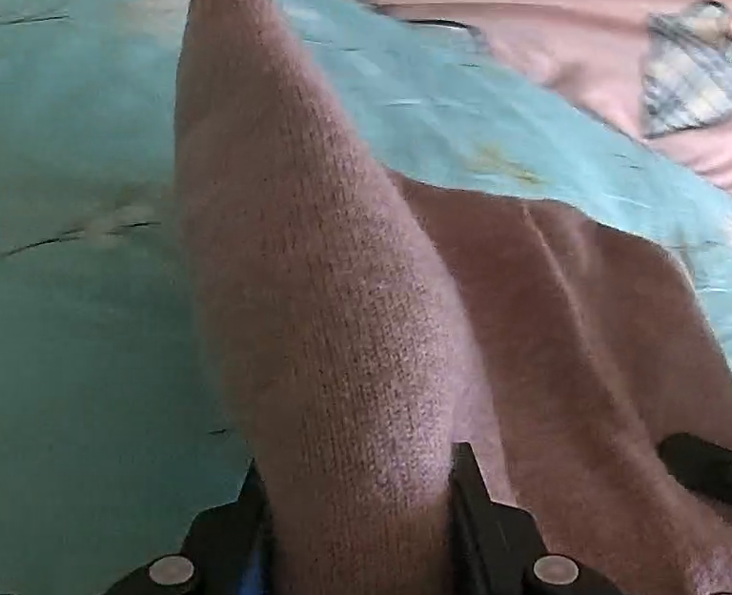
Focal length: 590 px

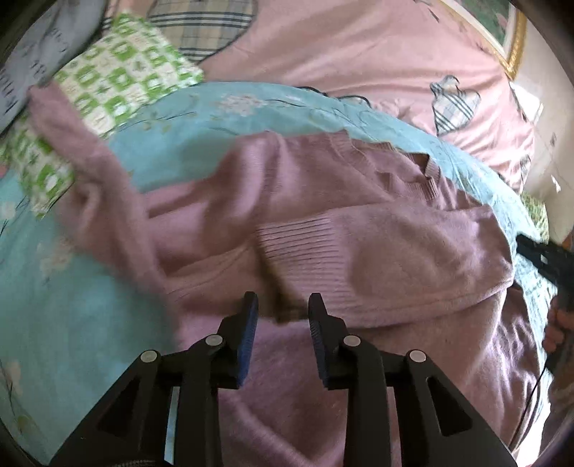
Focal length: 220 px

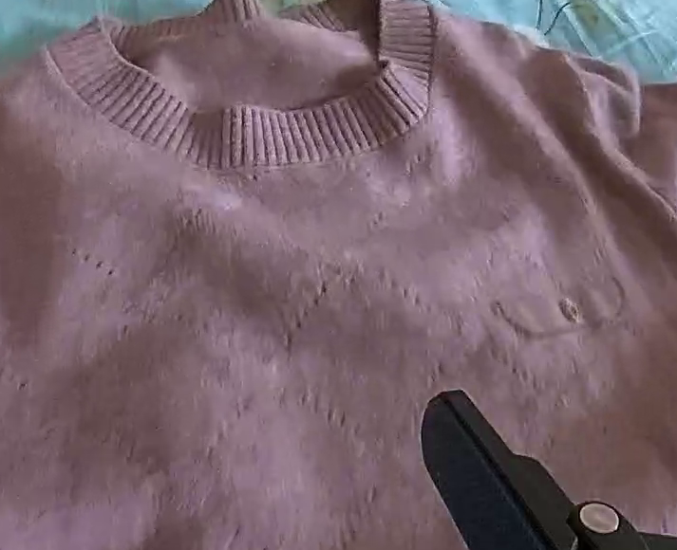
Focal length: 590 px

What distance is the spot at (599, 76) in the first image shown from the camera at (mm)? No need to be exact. 538
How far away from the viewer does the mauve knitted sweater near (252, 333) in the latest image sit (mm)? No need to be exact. 216
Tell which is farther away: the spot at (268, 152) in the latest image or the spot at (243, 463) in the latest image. spot at (268, 152) in the latest image
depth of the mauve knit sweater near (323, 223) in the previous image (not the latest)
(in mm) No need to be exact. 171
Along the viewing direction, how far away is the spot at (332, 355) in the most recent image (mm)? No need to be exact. 217
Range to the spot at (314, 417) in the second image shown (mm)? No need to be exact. 104
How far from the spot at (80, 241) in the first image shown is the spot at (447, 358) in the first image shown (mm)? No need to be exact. 203
